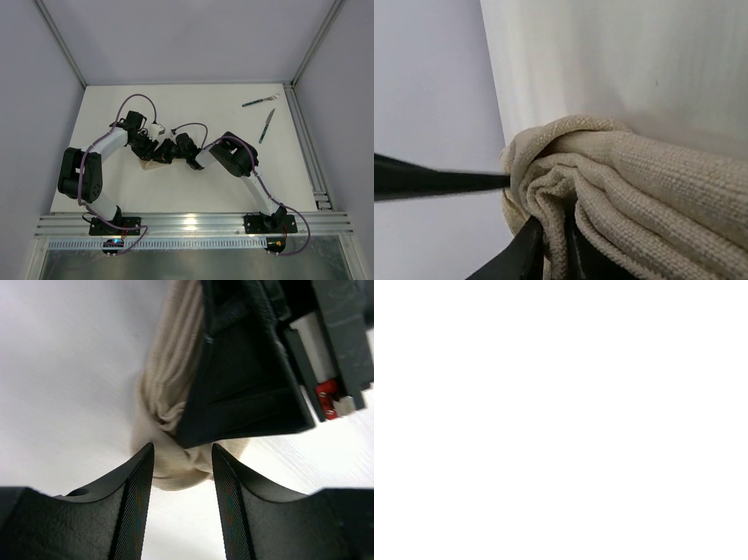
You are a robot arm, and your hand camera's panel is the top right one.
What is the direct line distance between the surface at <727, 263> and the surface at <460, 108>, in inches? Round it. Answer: 21 inches
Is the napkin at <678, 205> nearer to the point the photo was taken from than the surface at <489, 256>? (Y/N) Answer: Y
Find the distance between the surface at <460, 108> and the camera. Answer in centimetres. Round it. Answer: 57 centimetres
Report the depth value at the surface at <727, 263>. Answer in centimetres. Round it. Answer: 7 centimetres
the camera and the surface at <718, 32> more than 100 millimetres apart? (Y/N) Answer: N
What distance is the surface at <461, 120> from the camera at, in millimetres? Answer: 580 millimetres
